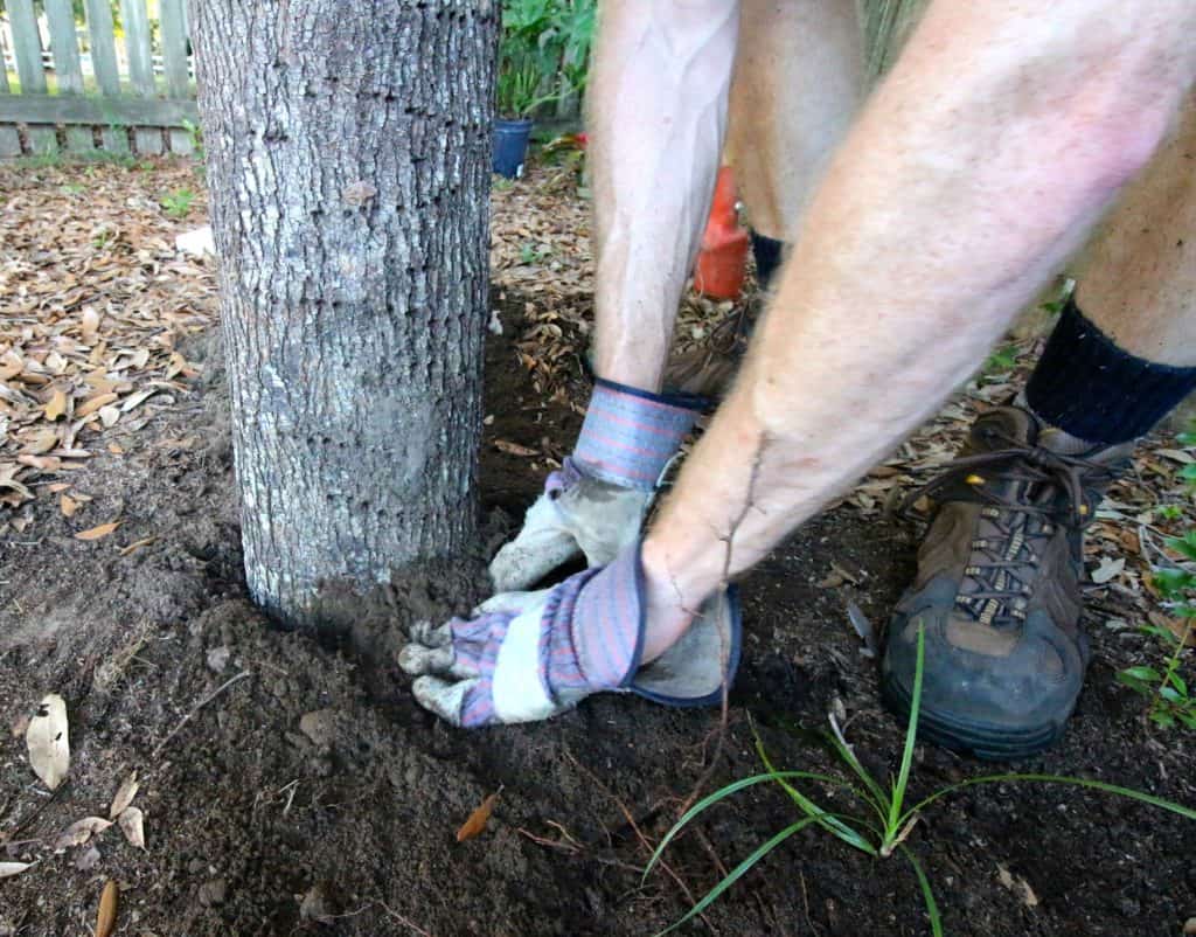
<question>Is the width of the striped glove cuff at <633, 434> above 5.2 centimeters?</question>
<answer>Yes</answer>
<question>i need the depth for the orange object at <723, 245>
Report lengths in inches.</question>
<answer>The distance from the camera to the orange object at <723, 245> is 57.4 inches.</answer>
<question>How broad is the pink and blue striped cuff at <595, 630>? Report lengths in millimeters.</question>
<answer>Width-wise, the pink and blue striped cuff at <595, 630> comes in at 64 millimeters.</answer>
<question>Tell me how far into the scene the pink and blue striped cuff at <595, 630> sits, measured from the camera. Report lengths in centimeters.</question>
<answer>The camera is separated from the pink and blue striped cuff at <595, 630> by 70.5 centimeters.</answer>
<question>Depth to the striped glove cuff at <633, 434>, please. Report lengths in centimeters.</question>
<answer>The camera sees the striped glove cuff at <633, 434> at a depth of 79.8 centimeters.</answer>
